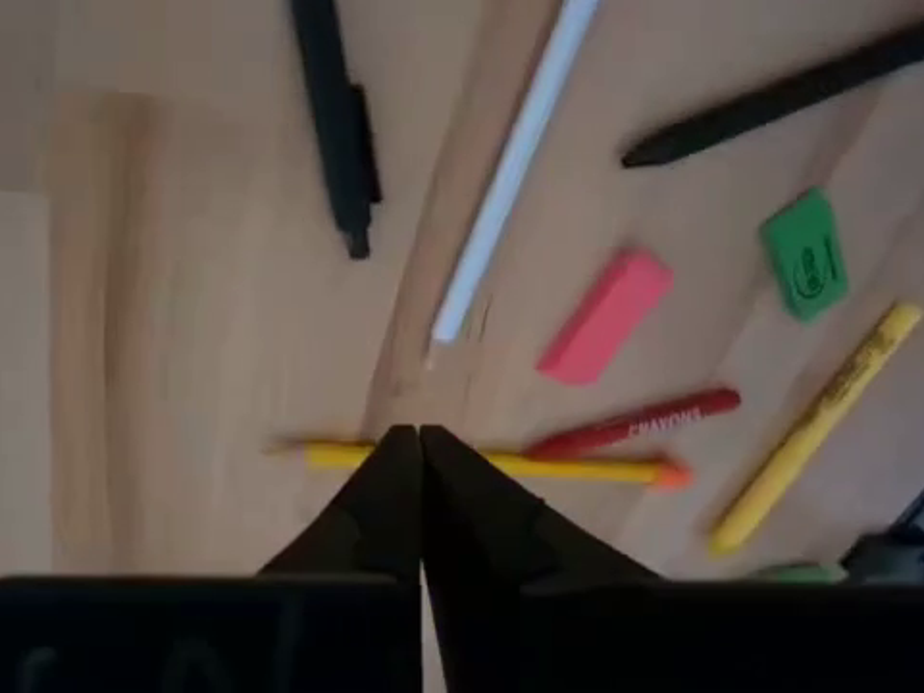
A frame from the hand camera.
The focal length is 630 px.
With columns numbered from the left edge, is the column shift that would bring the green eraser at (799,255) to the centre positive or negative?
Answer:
negative
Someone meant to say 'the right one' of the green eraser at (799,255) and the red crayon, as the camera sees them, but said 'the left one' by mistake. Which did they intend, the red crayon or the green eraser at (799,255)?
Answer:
the green eraser
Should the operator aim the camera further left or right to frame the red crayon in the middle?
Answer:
right
